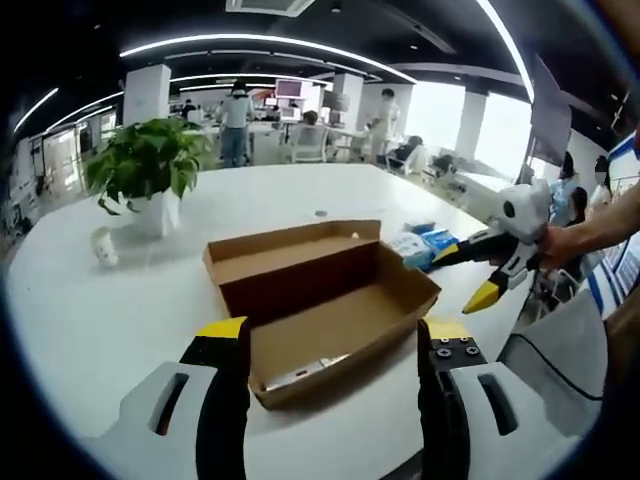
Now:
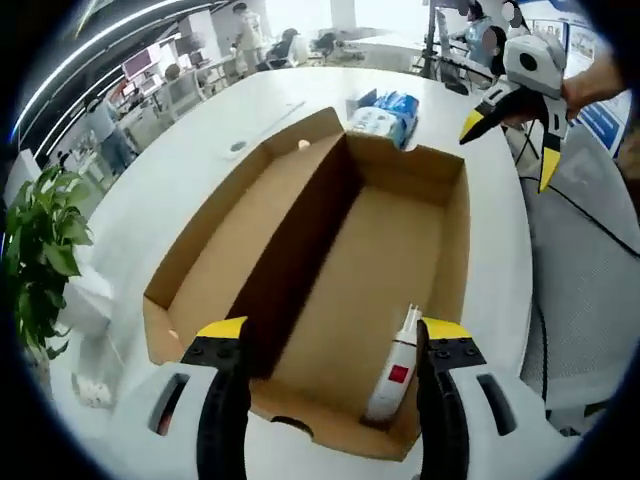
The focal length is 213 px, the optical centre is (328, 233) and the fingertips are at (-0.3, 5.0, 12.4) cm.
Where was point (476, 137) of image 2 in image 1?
[448, 264]
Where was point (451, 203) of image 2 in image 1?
[412, 312]
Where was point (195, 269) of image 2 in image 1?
[245, 257]
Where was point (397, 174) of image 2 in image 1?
[394, 281]
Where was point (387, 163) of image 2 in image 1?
[393, 272]
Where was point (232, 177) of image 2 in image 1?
[301, 228]
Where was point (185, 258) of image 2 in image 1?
[244, 248]
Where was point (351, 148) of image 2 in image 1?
[377, 252]
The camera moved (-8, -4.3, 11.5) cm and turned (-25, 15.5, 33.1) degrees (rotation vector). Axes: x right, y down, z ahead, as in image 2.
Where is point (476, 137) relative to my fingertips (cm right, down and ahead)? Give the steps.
Match in image 1: (448, 264)
Lens distortion: too large to triangulate
Depth by eye: about 18.3 cm
Right of the camera: about 17.0 cm
Down from the camera: about -11.0 cm
From the fingertips = (right, down, depth) - fingertips = (17.0, -11.0, 18.3) - (-0.3, 5.0, 12.4) = (17.3, -16.0, 5.9) cm
Between the fingers? no
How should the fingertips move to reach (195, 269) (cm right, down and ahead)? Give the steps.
Match in image 1: (245, 257)
Lens distortion: significant, but it mostly cancels in the depth
With the camera's turn undone = (245, 257) rotated by (25, -15.5, -33.1) degrees = (176, 231)
Disparity in y = 231 - 269 = -38 px
Pixels from centre = 231 - 233 = -2 px
Depth = (focal length * move down - pixels from centre * move ahead) / disparity = (213 * (-4.3) - (-2) * 11.5) / (-38) = (-915.9 - (-23)) / (-38) = -892.9 / (-38) = 23.5 cm
Right of the camera: about -17.3 cm
Down from the camera: about 4.7 cm
From the fingertips = (right, down, depth) - fingertips = (-17.3, 4.7, 23.5) - (-0.3, 5.0, 12.4) = (-17.0, -0.3, 11.1) cm
Between the fingers? no
